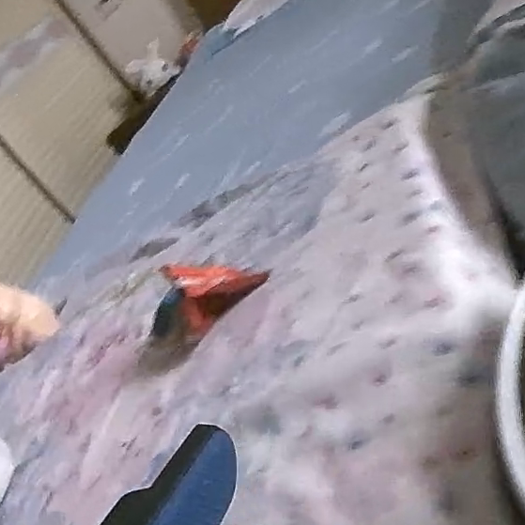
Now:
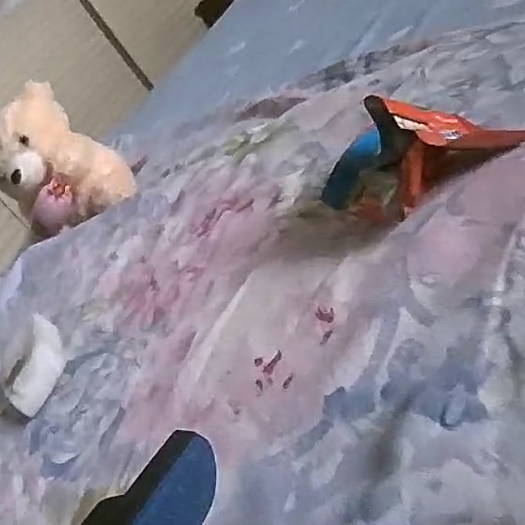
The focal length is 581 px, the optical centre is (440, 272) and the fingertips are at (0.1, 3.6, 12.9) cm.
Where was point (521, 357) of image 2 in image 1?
[238, 421]
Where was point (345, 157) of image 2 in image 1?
[162, 304]
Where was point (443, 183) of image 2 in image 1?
[224, 313]
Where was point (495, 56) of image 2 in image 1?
[268, 208]
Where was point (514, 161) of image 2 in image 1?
[262, 292]
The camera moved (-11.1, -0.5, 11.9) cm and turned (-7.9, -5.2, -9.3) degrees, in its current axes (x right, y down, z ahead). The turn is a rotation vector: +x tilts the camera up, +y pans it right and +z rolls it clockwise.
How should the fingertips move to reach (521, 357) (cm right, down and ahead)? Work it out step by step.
Same point in image 1: (238, 421)
Lens distortion: too large to triangulate
Depth ≈ 17.9 cm
Right of the camera = (x - centre x) × depth / focal length = (521 - 440) × 17.9 / 581 = 2.5 cm
Down from the camera = (y - centre y) × depth / focal length = (357 - 272) × 17.9 / 581 = 2.6 cm
From the fingertips = (right, down, depth) - fingertips = (2.5, 2.6, 17.9) - (0.1, 3.6, 12.9) = (2.4, -1.0, 5.0) cm
Is that point where the fingertips would close? no
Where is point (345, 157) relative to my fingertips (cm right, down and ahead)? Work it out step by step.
Same point in image 1: (162, 304)
Lens distortion: too large to triangulate
Depth ≈ 26.0 cm
Right of the camera ≈ -4.4 cm
Down from the camera ≈ -5.3 cm
From the fingertips = (right, down, depth) - fingertips = (-4.4, -5.3, 26.0) - (0.1, 3.6, 12.9) = (-4.5, -8.9, 13.1) cm
Is that point where the fingertips would close? no
